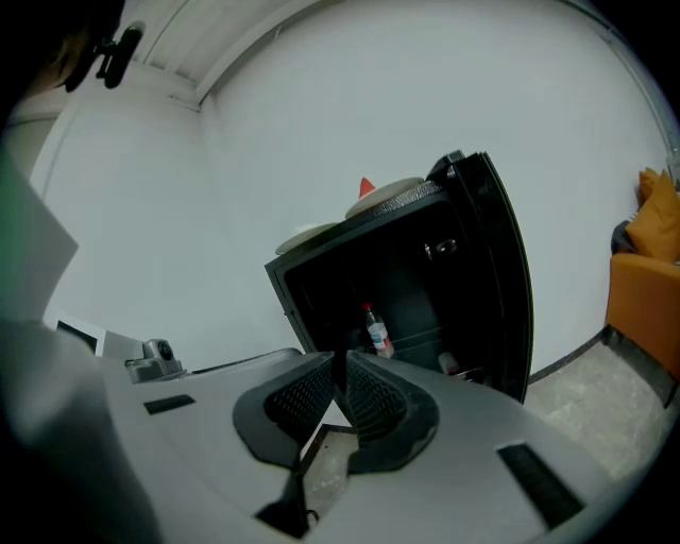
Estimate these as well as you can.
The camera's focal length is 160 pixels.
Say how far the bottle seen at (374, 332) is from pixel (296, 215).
54.8 centimetres
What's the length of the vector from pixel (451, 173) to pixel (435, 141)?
45.5 centimetres
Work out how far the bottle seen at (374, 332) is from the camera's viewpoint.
53.0 centimetres
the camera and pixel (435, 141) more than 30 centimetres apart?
yes
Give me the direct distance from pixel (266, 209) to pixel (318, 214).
27.2 centimetres
